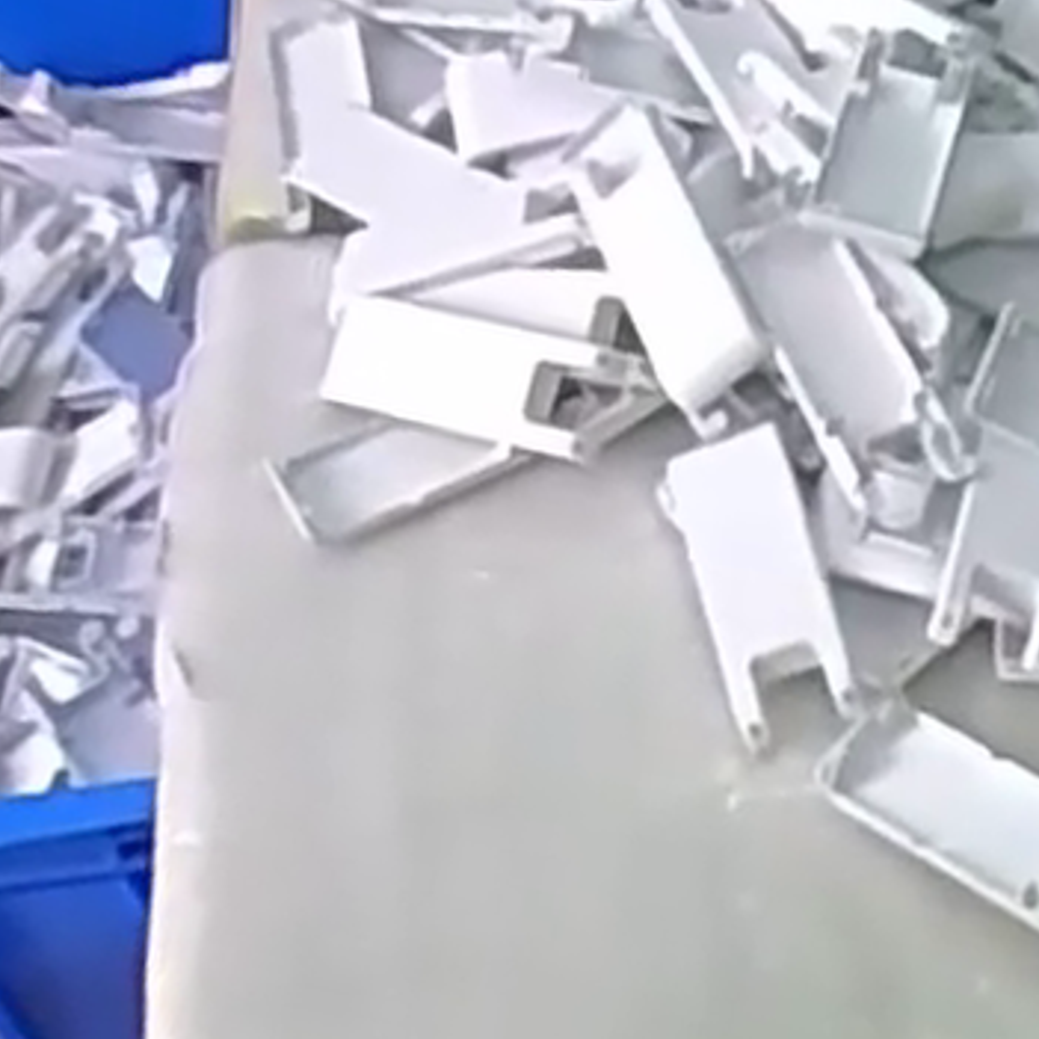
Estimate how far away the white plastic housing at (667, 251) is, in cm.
71.5
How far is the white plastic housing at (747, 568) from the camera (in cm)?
67.3
